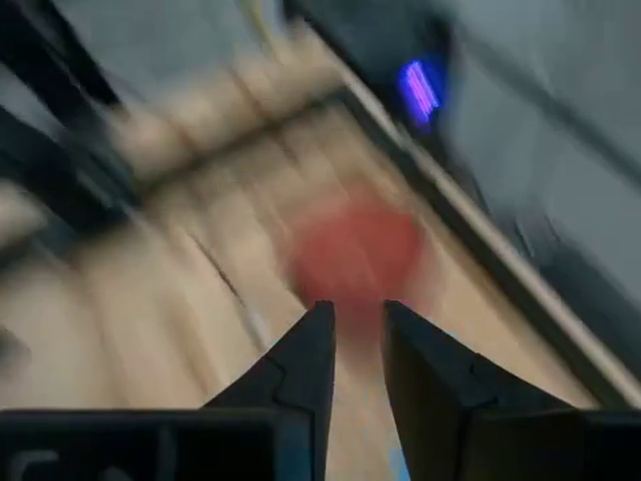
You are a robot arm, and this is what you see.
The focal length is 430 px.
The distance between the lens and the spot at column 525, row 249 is 17.1 in.
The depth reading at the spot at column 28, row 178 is 18.2 in.
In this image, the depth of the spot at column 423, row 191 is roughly 18.6 in.
